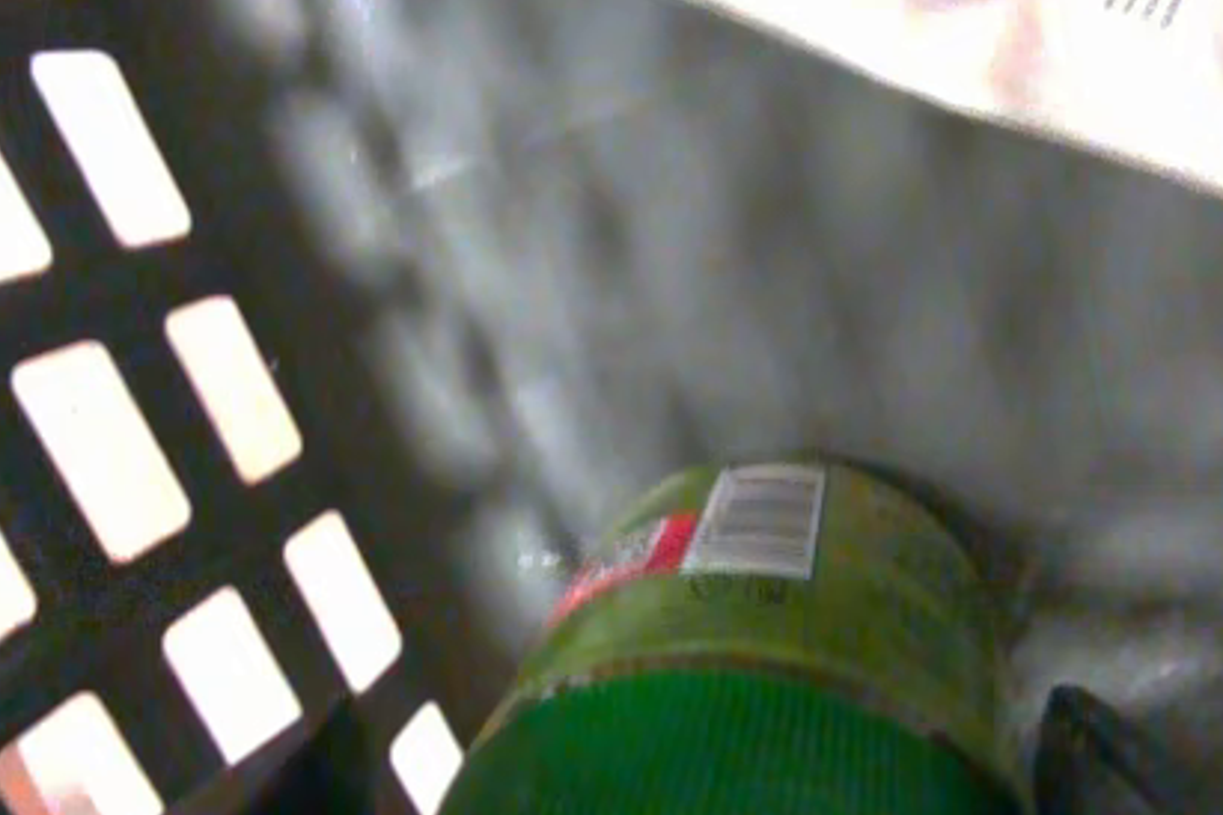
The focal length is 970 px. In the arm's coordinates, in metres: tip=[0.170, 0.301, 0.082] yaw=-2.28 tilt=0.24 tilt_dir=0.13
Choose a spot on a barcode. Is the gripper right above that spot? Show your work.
Barcode: at (757, 533)
Going straight down, the gripper lands at: (702, 745)
Error right in the image ≈ 0.002 m
Error up in the image ≈ 0.012 m
Image right, in the arm's axes = (cos(yaw), sin(yaw)) = (cos(-2.28), sin(-2.28)) = (-0.651, -0.759)
Image up, in the arm's axes = (-sin(yaw), cos(yaw)) = (0.759, -0.651)
Move = error right × image right + error up × image up = 0.002 × (-0.651, -0.759) + 0.012 × (0.759, -0.651) = (0.008, -0.009) m
Goal = tip + move = (0.170, 0.301) + (0.008, -0.009) = (0.178, 0.292) m
Distance to move = √(0.008² + (-0.009)²) = 0.012 m
Lined up (within 0.02 m)? 0.012 < 0.02, so yes
